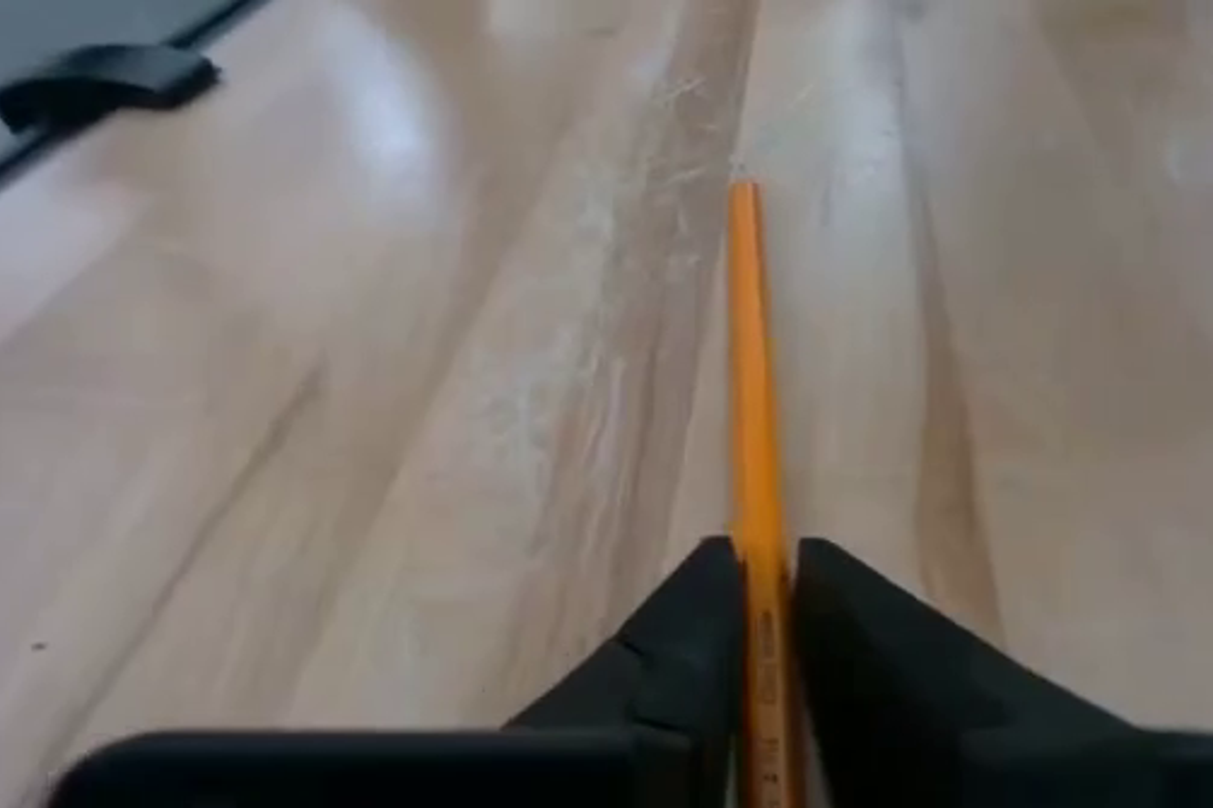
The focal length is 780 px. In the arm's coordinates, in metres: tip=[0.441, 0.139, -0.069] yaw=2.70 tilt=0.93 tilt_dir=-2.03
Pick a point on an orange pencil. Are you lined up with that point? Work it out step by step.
Orange pencil: at (772, 751)
Going straight down, the gripper lands at: (763, 570)
Gap right in the image ≈ -0.001 m
Gap up in the image ≈ -0.026 m
Image right, in the arm's axes = (cos(yaw), sin(yaw)) = (cos(2.70), sin(2.70)) = (-0.904, 0.427)
Image up, in the arm's axes = (-sin(yaw), cos(yaw)) = (-0.427, -0.904)
Move = gap right × image right + gap up × image up = -0.001 × (-0.904, 0.427) + (-0.026) × (-0.427, -0.904) = (0.012, 0.023) m
Target = tip + move = (0.441, 0.139) + (0.012, 0.023) = (0.453, 0.162) m
Length of the move = √(0.012² + 0.023²) = 0.026 m
Lined up (within 0.02 m)? 0.026 ≥ 0.02, so no
